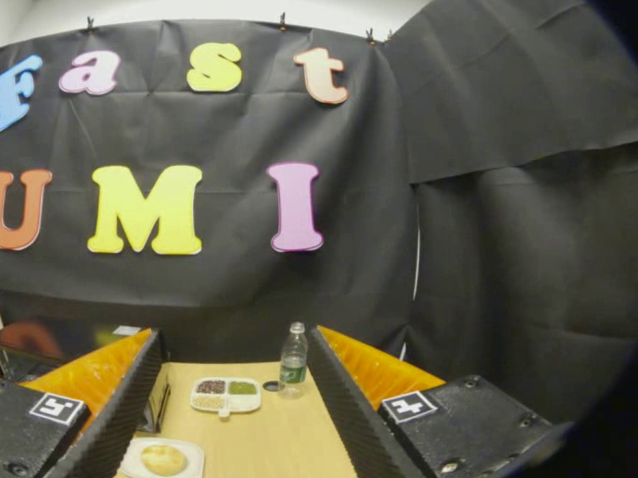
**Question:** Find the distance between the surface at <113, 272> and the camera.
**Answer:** Approx. 71.8 cm.

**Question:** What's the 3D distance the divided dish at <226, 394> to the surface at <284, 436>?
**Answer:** Approx. 19.7 cm.

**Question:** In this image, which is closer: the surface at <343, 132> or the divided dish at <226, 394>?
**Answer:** The divided dish at <226, 394>.

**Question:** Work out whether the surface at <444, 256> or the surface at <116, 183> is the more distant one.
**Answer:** The surface at <444, 256>.

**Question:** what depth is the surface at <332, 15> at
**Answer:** Approx. 104.6 cm.

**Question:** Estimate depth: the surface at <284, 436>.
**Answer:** Approx. 45.9 cm.

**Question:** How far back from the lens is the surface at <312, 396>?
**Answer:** Approx. 62.2 cm.

